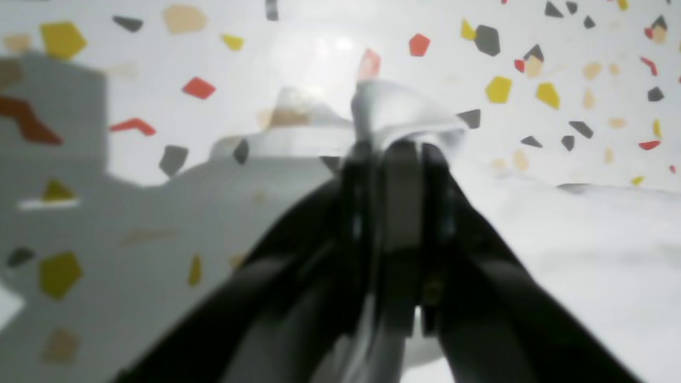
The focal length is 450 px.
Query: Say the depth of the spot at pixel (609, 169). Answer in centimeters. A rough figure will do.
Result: Looks like 19 cm.
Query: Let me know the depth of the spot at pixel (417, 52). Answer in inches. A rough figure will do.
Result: 7 in from the camera.
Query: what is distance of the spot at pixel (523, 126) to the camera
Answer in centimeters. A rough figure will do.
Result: Roughly 18 cm from the viewpoint.
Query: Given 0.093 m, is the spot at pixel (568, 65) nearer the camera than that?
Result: no
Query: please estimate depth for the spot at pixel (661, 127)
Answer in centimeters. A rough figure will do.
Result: Close to 20 cm.
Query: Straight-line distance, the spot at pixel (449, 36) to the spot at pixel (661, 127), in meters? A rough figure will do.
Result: That's roughly 0.11 m.
